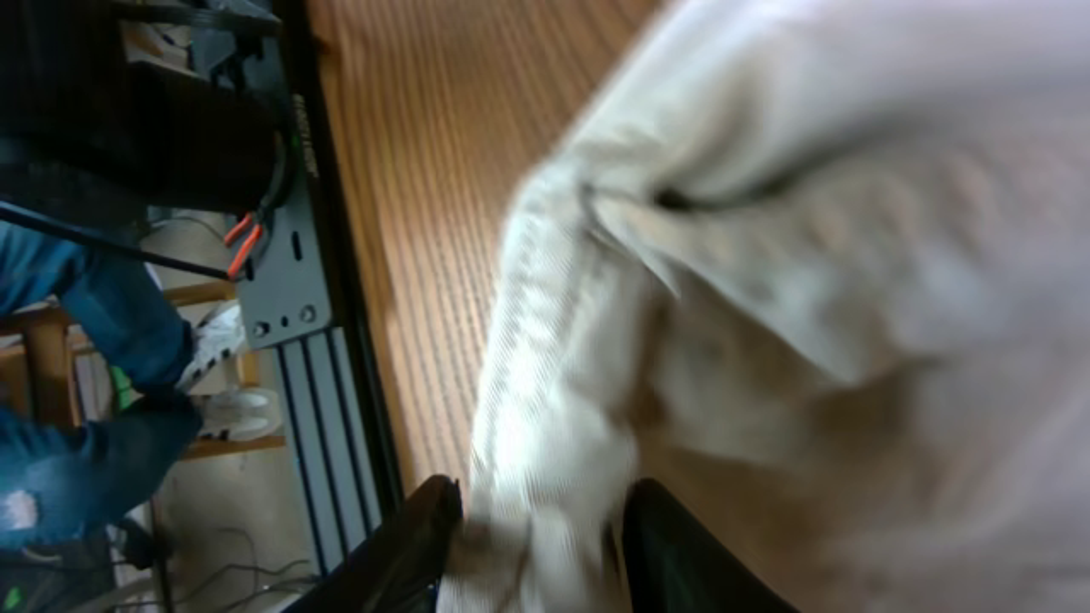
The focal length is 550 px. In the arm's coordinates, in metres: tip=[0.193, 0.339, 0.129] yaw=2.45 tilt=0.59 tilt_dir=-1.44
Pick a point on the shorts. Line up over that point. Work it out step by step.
Shorts: at (818, 222)
Going straight down, the gripper lands at: (539, 507)
Gap right in the image ≈ 0.042 m
Gap up in the image ≈ 0.059 m
Image right, in the arm's axes = (cos(yaw), sin(yaw)) = (cos(2.45), sin(2.45)) = (-0.770, 0.638)
Image up, in the arm's axes = (-sin(yaw), cos(yaw)) = (-0.638, -0.770)
Move = gap right · image right + gap up · image up = 0.042 · (-0.770, 0.638) + 0.059 · (-0.638, -0.770) = (-0.070, -0.019) m
New position = tip + move = (0.193, 0.339) + (-0.070, -0.019) = (0.123, 0.320) m
Length of the move = √((-0.070)² + (-0.019)²) = 0.073 m
Lined up already (within 0.02 m)? 0.073 ≥ 0.02, so no
